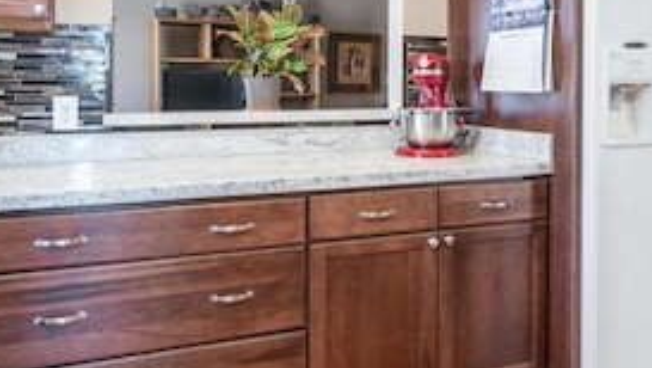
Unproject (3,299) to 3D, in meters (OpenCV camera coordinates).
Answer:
(-0.80, 0.28, 1.82)

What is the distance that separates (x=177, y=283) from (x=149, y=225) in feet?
0.59

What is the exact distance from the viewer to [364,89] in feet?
25.4

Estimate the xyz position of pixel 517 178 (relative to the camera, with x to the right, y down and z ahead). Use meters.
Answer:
(0.66, -0.03, 2.39)

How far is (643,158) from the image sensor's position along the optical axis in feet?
7.67

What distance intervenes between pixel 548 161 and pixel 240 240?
111cm

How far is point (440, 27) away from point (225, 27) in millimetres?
4396

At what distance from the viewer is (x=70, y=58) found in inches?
93.8

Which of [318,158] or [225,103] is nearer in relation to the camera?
[318,158]

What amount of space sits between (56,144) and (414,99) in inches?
54.7

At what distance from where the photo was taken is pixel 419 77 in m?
2.63

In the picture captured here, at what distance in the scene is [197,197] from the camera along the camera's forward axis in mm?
1964

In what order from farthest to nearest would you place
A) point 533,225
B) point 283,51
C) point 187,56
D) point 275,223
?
1. point 187,56
2. point 283,51
3. point 533,225
4. point 275,223

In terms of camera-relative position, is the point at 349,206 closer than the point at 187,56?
Yes

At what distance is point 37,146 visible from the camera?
2359 mm

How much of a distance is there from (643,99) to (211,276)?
1.53 m

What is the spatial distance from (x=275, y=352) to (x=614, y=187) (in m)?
1.22

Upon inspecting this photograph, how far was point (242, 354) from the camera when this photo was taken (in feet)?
6.83

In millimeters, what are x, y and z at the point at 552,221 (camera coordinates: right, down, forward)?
(795, 122, 2455)

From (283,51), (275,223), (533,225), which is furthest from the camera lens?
(283,51)

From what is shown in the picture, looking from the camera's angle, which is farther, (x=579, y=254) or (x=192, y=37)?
(x=192, y=37)

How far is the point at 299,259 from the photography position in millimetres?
2109

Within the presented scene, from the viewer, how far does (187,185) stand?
1.94 m
